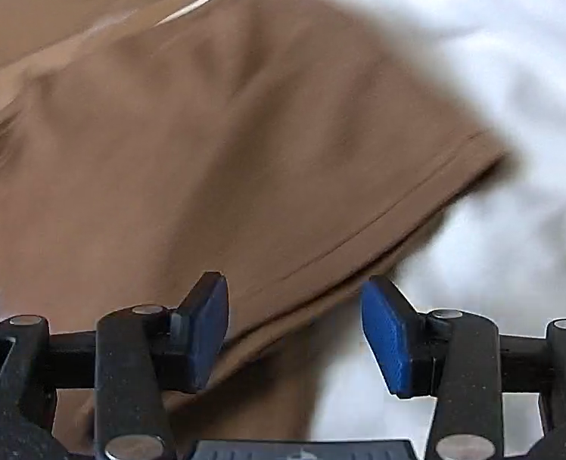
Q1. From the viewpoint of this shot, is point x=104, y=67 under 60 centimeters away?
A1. yes

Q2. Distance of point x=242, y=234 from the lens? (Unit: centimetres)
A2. 24 centimeters

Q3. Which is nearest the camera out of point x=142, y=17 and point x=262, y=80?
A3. point x=262, y=80

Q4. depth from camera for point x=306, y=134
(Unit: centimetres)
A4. 24 centimeters

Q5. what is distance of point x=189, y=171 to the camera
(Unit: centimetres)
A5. 26 centimeters

